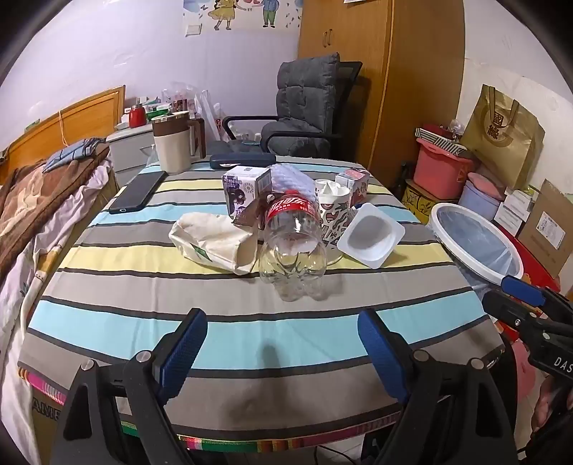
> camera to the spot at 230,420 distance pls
roughly 0.114 m
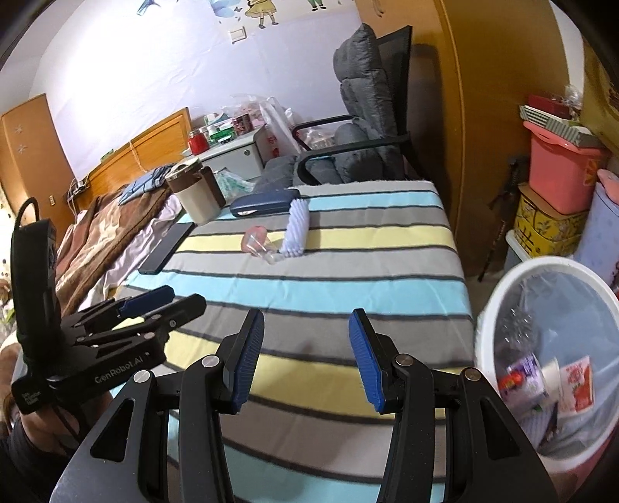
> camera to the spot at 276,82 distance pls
roughly 1.002 m
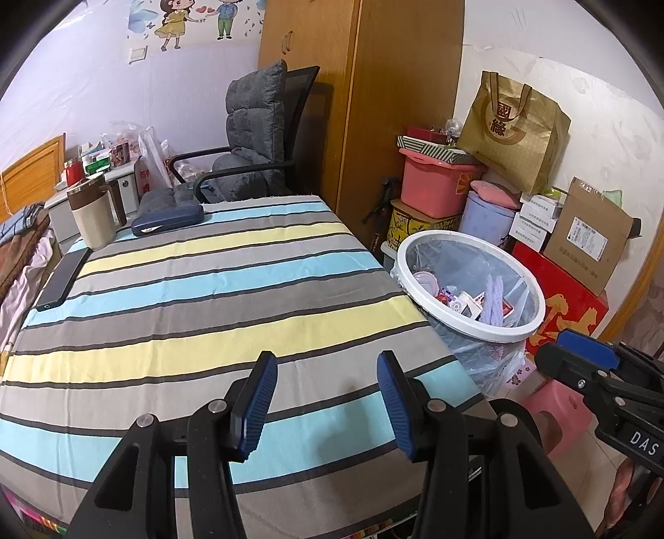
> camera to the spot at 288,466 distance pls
roughly 0.145 m
